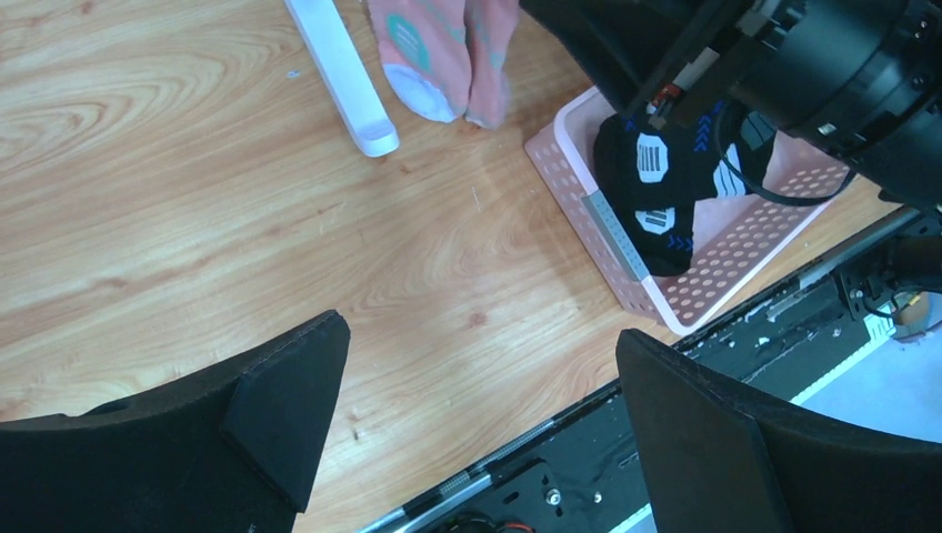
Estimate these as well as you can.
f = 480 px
Input: Which side of the pink basket at column 747, row 227 would you tap to send it away from the middle of the picture, right or left?
Output: left
Input: To measure how far the pink sock at column 417, row 24 is from the gripper, holding the tape's zero end at the gripper, which way would the tape run as seen from the camera, left or right?
Output: left
